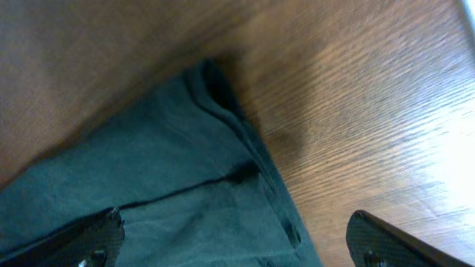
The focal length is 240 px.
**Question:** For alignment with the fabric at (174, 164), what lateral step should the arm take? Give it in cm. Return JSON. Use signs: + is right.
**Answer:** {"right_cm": -4.1}

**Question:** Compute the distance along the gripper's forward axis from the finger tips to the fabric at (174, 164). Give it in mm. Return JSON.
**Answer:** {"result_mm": 66}

